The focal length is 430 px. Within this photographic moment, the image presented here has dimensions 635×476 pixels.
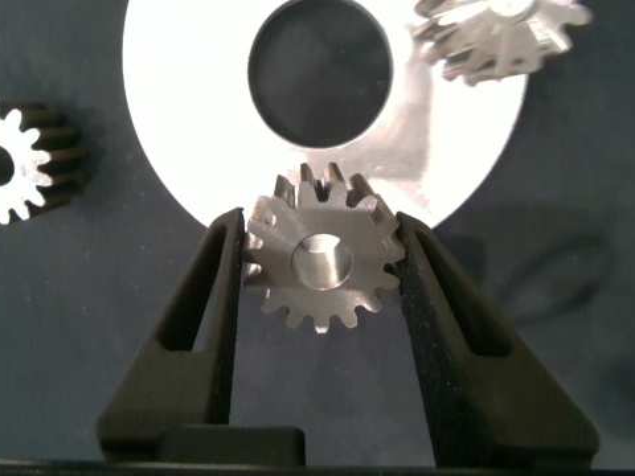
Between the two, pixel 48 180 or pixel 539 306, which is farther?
pixel 539 306

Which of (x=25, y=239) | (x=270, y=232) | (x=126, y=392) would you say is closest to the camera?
(x=126, y=392)

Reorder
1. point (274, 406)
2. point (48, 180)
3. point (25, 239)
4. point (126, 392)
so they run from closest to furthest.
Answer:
point (126, 392)
point (48, 180)
point (25, 239)
point (274, 406)

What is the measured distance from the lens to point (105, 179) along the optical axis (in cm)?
16.1

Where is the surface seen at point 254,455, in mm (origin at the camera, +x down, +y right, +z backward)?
(31, -9, -60)

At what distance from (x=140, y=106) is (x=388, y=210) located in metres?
0.10

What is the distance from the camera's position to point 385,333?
184 millimetres

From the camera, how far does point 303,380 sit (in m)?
0.19

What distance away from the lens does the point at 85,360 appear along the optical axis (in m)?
0.18

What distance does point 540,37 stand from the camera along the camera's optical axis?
4.75 inches

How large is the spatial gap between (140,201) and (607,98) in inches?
6.93

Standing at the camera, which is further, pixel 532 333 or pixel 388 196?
pixel 532 333

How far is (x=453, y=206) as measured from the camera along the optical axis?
0.16m

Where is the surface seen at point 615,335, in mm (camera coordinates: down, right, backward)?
(40, 123, -187)

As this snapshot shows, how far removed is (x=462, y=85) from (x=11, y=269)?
192 millimetres

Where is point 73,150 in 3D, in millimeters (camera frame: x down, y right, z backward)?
(-32, -89, -150)

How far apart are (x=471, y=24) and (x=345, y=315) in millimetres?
87

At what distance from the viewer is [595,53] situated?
0.513ft

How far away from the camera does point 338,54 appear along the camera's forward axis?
0.15 meters

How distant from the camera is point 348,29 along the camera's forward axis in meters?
0.15

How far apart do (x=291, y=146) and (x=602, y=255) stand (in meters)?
0.13

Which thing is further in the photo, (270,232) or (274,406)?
(274,406)

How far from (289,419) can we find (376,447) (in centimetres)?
4.3
